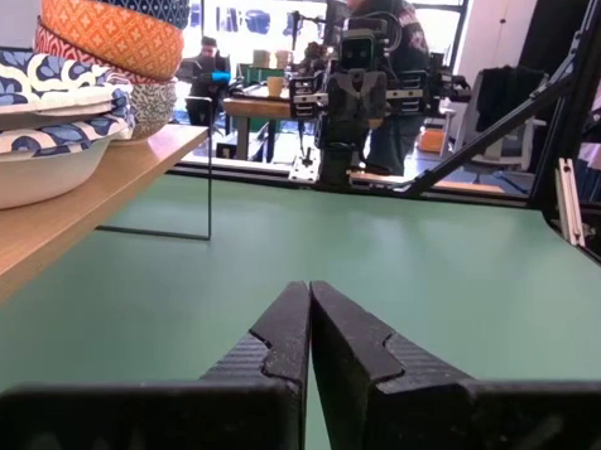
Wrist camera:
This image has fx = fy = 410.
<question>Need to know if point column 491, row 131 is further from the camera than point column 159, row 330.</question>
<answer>Yes.</answer>
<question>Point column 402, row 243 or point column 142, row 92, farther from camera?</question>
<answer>Point column 402, row 243.</answer>
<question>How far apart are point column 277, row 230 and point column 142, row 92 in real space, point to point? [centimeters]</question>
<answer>34 cm.</answer>
